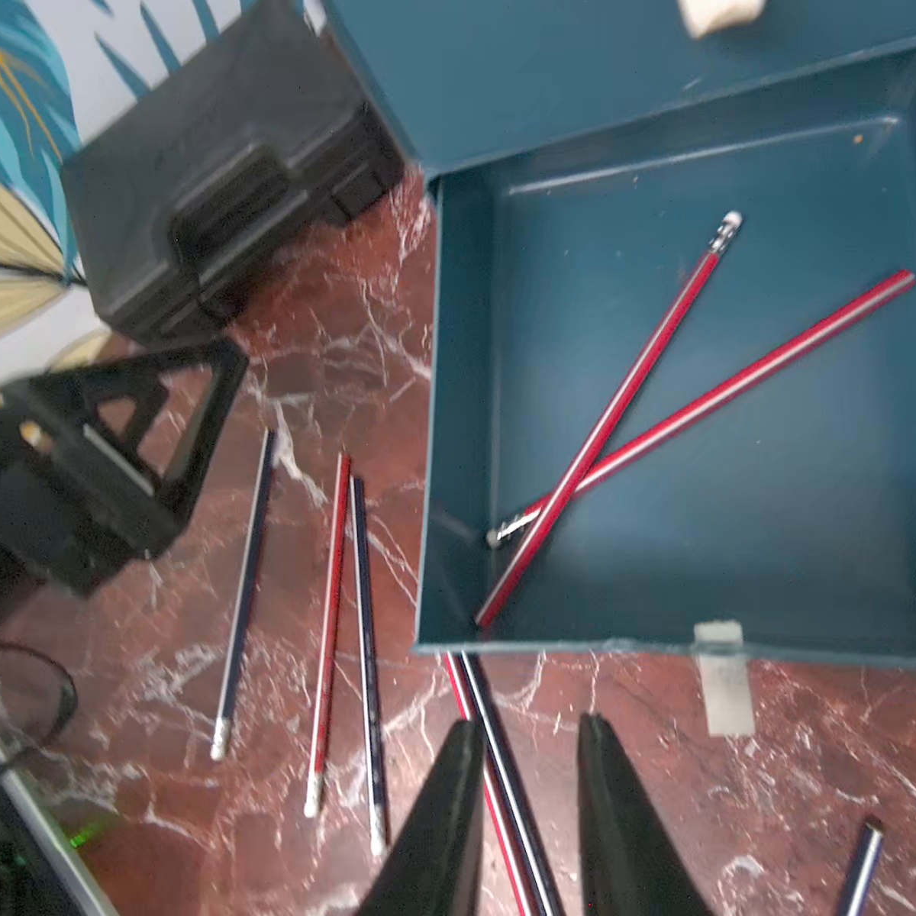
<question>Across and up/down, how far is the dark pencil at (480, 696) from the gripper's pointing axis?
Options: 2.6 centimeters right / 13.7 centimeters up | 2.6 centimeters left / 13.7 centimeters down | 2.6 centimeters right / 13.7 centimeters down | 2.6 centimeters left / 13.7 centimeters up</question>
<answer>2.6 centimeters left / 13.7 centimeters down</answer>
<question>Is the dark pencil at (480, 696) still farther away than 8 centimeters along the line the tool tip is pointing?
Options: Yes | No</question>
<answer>Yes</answer>
